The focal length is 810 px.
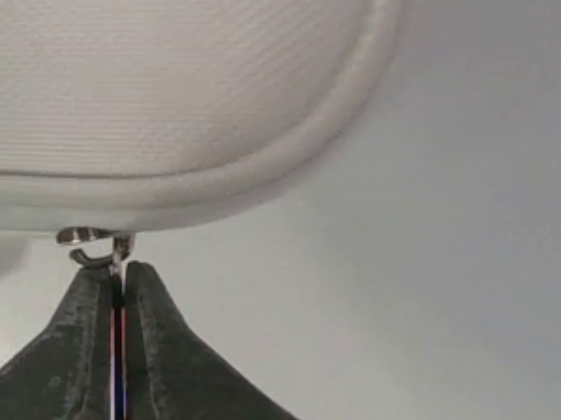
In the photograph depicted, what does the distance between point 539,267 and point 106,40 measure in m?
0.13

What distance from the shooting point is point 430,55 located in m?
0.21

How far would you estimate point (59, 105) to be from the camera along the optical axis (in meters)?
0.13

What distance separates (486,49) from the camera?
0.21 meters

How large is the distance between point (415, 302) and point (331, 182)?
37 millimetres

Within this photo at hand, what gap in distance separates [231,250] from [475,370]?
6.7 centimetres

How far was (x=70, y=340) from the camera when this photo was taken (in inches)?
3.93

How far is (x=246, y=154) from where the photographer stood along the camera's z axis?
133 mm

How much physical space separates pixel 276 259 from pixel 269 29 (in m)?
0.09

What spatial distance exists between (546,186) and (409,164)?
1.29 inches

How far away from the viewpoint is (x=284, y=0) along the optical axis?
133mm

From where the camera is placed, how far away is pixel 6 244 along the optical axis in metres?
0.21

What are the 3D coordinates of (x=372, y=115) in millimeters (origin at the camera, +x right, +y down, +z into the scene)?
(22, -24, 214)

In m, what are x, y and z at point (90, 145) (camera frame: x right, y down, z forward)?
(-0.032, -0.011, 0.132)

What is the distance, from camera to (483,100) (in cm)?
21.4

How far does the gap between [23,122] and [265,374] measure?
0.352ft

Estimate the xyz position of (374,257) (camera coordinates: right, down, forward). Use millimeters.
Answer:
(23, 12, 214)

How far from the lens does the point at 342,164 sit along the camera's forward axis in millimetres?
214
